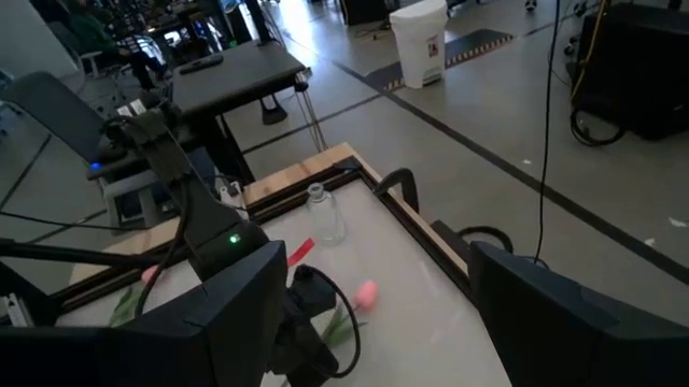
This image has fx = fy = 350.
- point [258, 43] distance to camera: 59 inches
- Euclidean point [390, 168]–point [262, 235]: 74 inches
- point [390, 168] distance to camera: 87 inches
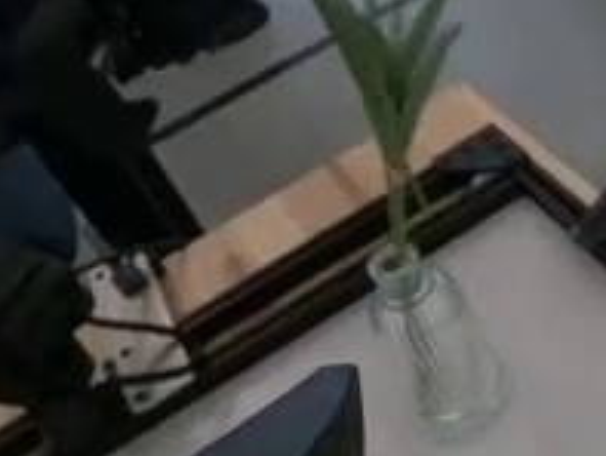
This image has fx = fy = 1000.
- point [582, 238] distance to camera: 26 inches
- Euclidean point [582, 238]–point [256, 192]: 67 inches
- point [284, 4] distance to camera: 121 inches
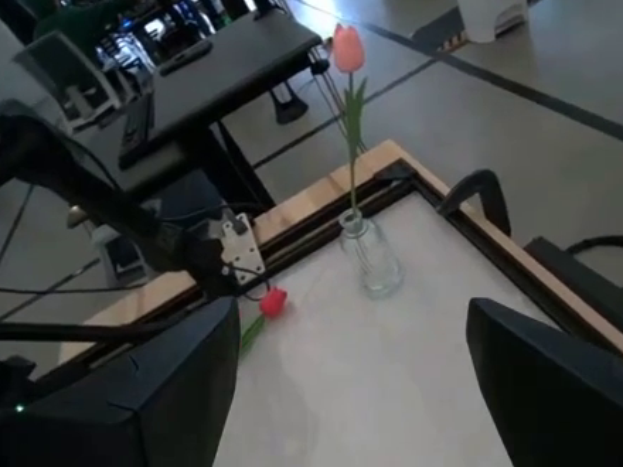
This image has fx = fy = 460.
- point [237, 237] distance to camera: 33 inches
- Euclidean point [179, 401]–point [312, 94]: 126 inches
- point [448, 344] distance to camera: 22 inches
